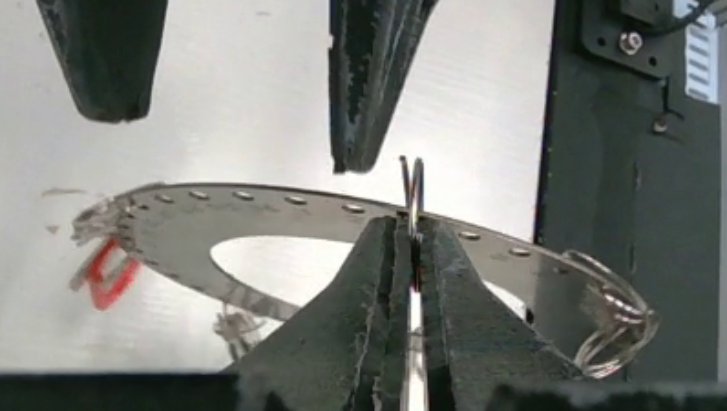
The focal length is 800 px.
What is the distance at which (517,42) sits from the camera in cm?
45.2

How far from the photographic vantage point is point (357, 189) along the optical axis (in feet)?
1.30

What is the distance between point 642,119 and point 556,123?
0.215ft

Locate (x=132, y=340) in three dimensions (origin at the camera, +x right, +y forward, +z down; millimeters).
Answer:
(-96, 348, 56)

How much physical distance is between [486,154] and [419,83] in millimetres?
54

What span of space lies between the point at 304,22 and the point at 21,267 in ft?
0.57

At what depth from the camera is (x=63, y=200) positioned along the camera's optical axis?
347mm

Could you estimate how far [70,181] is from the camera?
0.35 metres

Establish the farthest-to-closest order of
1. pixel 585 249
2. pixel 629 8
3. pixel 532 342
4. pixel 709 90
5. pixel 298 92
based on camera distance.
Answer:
pixel 709 90
pixel 629 8
pixel 585 249
pixel 298 92
pixel 532 342

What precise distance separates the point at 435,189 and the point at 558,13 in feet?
0.48

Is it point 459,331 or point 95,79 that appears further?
point 95,79

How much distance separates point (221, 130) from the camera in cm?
37.8

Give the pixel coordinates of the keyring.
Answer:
(190, 221)

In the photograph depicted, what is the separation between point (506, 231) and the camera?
424mm

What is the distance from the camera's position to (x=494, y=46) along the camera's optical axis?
444mm

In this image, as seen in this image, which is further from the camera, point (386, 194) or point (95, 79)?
point (386, 194)

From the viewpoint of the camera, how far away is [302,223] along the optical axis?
0.18 meters

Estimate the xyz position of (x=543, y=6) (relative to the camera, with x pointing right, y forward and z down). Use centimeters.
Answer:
(10.9, 46.5, -12.0)
